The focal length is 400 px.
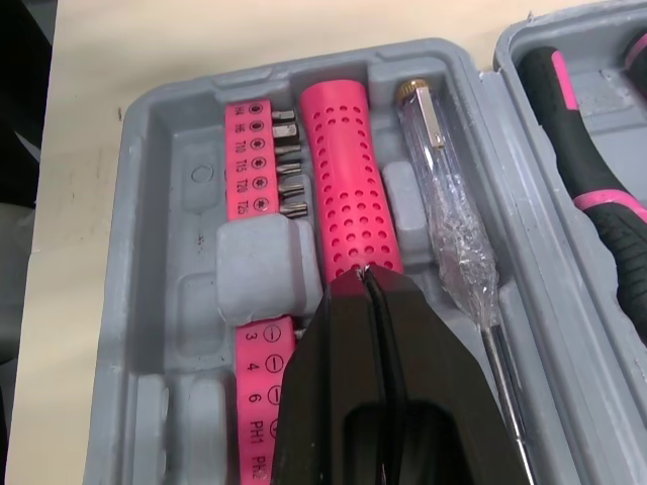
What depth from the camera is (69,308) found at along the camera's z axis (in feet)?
0.424

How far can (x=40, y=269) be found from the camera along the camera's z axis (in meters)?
0.137

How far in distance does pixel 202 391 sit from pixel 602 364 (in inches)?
3.81

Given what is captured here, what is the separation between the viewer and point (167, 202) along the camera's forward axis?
13.4 centimetres

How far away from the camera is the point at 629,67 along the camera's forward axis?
0.446 feet

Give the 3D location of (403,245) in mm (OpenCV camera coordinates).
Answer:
(22, 1, 116)

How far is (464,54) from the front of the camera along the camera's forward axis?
13.0 centimetres

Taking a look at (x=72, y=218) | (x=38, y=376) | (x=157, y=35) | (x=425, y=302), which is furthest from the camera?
(x=157, y=35)

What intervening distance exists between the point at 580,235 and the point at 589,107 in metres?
0.058

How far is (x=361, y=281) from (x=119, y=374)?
0.065 m

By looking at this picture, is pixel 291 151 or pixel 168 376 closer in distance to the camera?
pixel 168 376

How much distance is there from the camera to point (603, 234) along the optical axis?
10.7cm

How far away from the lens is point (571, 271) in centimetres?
10.1

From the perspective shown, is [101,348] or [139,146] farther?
[139,146]

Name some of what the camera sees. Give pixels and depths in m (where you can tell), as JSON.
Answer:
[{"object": "pink perforated handle", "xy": [349, 172], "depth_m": 0.118}, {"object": "clear tester screwdriver", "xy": [450, 232]}]

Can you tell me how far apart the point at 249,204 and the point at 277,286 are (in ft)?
0.090

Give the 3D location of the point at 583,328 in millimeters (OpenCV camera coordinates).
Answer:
(62, 21, 95)

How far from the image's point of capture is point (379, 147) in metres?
0.135
